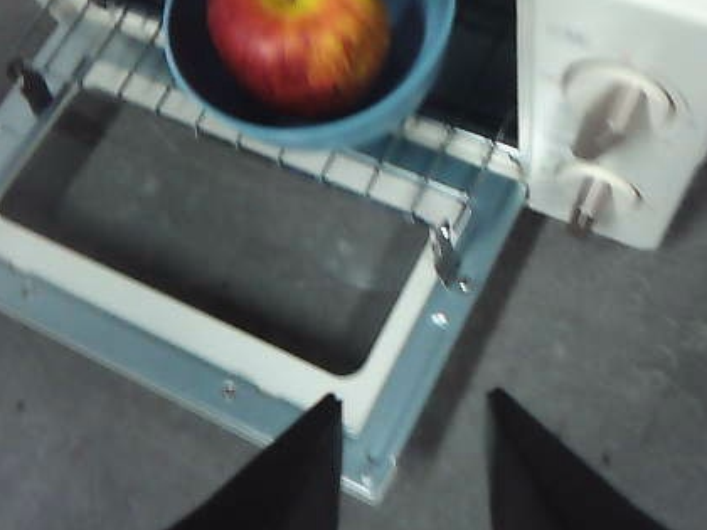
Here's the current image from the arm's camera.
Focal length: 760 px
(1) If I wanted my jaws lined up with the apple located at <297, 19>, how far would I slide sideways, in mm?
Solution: 44 to the left
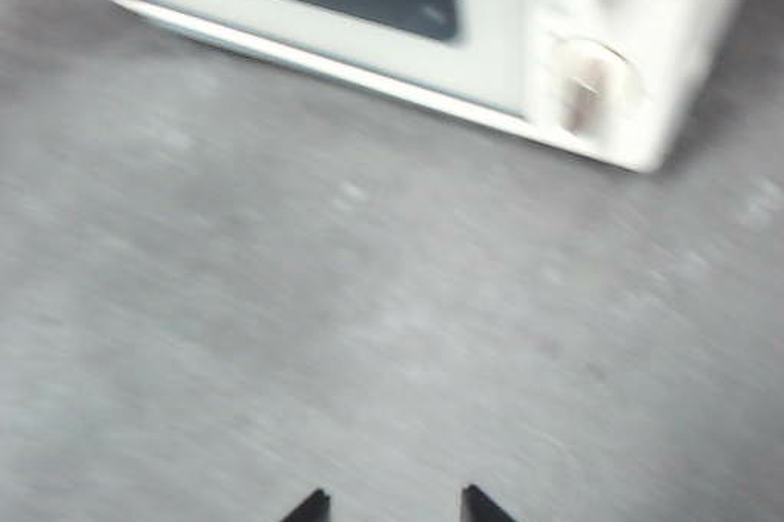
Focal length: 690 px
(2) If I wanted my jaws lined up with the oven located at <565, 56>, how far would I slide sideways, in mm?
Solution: 74 to the right
